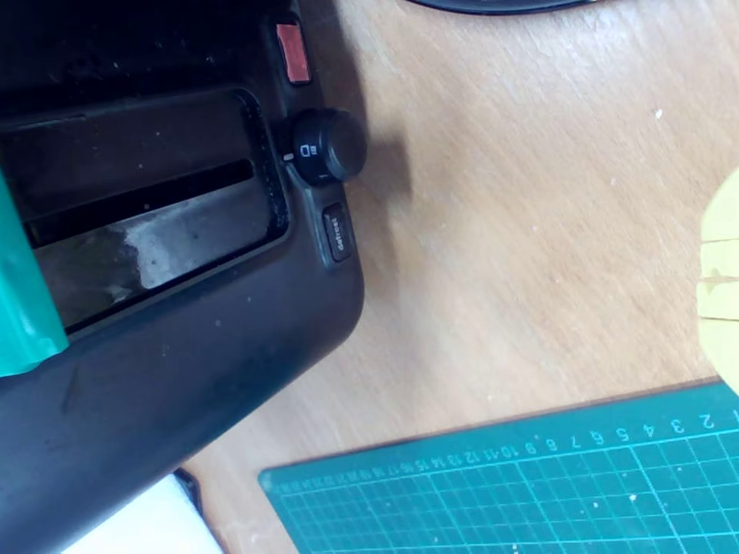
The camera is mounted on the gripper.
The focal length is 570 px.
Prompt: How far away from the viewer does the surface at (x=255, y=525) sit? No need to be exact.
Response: 57 centimeters

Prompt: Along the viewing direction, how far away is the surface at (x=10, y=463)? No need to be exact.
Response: 18 centimeters

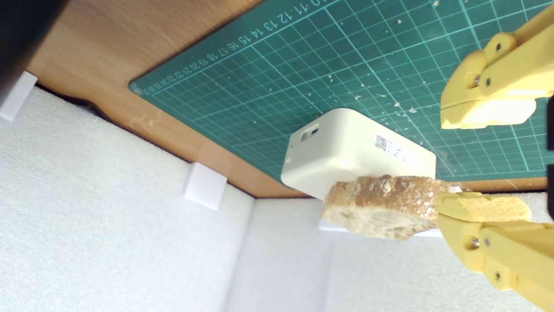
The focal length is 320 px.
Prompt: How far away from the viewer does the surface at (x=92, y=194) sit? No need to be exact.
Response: 48 centimeters

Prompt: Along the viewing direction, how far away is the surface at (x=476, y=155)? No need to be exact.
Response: 34 centimeters

